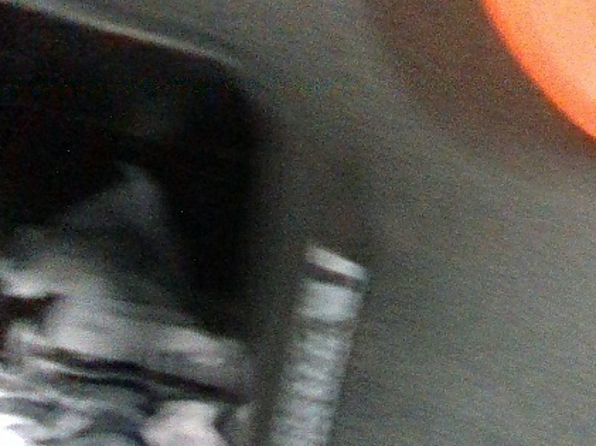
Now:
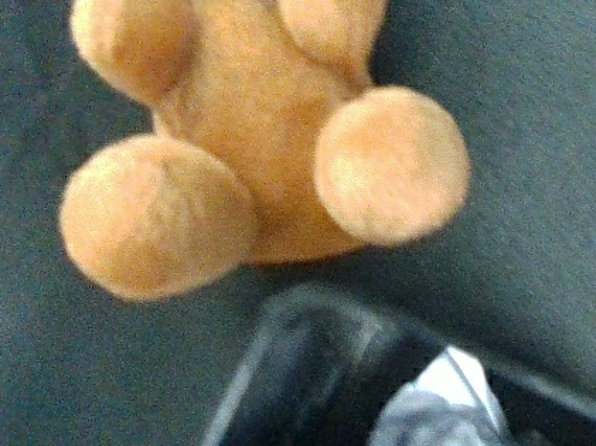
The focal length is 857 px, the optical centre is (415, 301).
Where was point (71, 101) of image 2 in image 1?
out of view
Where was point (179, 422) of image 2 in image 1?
out of view
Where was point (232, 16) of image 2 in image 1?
out of view
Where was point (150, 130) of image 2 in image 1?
out of view
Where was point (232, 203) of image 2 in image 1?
out of view
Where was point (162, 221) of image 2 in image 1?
out of view
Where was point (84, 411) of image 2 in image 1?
out of view
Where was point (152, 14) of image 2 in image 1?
out of view
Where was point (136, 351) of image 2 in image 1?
out of view
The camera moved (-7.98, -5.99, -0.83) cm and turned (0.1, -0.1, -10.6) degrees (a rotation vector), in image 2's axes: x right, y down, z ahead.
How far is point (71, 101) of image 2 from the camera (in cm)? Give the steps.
In image 1: out of view, so can't triangulate
Depth ≈ 22.5 cm
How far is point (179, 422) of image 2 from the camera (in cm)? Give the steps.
In image 1: out of view, so can't triangulate
Depth ≈ 22.5 cm
